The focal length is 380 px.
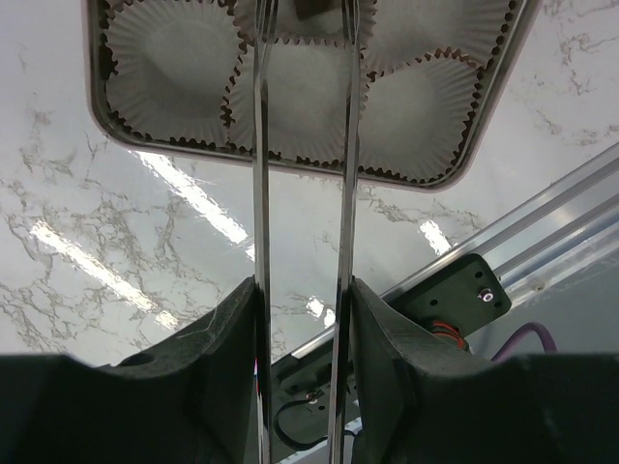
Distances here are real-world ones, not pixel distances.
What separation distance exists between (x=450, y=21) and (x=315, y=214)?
5.34 inches

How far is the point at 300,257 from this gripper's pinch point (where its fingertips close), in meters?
0.125

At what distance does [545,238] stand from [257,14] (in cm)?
26.0

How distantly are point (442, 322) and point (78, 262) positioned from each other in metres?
0.281

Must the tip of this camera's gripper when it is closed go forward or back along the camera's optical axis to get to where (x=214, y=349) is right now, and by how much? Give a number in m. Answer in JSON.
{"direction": "back", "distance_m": 0.070}

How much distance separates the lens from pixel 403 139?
0.225m

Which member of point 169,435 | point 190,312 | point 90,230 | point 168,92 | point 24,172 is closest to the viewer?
point 169,435

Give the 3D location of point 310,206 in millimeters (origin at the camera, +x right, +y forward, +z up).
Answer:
(2, 255, 18)

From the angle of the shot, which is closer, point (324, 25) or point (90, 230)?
point (324, 25)

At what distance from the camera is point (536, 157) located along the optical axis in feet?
0.837

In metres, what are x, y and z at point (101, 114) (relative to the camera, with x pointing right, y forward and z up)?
(-0.090, 0.164, 0.052)

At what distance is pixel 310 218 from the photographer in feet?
0.852

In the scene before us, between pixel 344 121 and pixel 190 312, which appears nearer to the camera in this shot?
pixel 344 121

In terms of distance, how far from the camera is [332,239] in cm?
27.0

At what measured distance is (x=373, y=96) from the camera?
0.215m

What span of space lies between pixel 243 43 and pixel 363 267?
0.175 metres

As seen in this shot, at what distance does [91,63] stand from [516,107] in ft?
0.775

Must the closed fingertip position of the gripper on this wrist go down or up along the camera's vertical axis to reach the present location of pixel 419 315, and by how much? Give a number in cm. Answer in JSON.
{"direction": "down", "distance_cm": 4.6}

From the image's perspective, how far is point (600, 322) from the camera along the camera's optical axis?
0.344 m

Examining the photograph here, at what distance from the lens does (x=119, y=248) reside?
10.03 inches

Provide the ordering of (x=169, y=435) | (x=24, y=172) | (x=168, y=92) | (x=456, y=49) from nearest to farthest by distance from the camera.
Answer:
1. (x=169, y=435)
2. (x=456, y=49)
3. (x=168, y=92)
4. (x=24, y=172)

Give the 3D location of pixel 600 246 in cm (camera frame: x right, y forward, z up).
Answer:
(23.4, 29.9, -1.1)

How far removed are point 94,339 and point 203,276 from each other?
10.5 cm

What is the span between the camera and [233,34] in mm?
170

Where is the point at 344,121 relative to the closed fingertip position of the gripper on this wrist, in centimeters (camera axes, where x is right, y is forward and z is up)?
(2.2, 5.8, 8.2)

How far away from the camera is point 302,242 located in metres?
0.268
